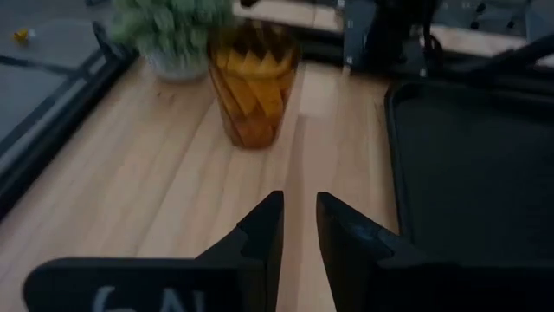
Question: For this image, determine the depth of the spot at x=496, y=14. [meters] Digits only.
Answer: 2.313

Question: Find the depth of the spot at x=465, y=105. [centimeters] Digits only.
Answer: 39.8

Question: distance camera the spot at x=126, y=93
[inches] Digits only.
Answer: 14.4

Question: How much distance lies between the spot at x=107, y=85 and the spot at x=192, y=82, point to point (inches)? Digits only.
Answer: 4.2

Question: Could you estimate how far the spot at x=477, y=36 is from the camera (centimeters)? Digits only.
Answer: 52.6

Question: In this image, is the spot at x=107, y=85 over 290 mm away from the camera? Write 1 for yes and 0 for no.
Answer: 1

